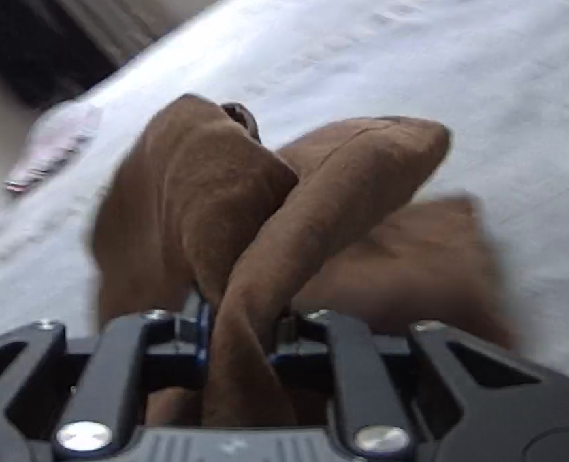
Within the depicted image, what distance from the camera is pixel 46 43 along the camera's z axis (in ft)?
6.493

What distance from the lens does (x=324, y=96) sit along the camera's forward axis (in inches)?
23.20

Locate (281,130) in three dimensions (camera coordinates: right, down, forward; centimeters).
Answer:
(-0.3, -11.9, 59.6)

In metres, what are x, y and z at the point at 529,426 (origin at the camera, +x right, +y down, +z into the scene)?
(0.034, 0.027, 0.060)

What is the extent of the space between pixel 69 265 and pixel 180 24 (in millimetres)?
1841

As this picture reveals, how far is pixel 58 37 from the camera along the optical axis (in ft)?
6.560

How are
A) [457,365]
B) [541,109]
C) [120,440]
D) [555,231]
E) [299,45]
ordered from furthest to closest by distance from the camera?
1. [299,45]
2. [541,109]
3. [555,231]
4. [457,365]
5. [120,440]

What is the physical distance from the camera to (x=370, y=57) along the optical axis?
581 millimetres

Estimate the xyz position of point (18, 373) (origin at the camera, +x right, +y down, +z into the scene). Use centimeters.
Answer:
(-4.1, 2.3, 6.9)

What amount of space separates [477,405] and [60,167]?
1.217 metres

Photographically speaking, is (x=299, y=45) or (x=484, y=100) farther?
(x=299, y=45)

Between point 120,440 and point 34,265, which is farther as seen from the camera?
point 34,265

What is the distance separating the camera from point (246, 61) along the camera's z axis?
827mm

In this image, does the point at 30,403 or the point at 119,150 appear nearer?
the point at 30,403

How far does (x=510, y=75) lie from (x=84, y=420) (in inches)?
17.60

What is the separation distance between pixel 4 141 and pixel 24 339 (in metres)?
2.298

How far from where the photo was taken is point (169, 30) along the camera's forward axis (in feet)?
7.164

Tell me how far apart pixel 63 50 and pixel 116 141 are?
139.7 centimetres

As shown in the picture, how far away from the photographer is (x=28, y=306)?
2.374ft

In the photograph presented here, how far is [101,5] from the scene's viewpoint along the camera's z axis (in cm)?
202.3

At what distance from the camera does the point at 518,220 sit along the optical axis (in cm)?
32.1

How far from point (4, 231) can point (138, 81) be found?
0.506 meters

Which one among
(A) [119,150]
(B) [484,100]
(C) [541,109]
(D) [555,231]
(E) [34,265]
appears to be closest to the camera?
(D) [555,231]
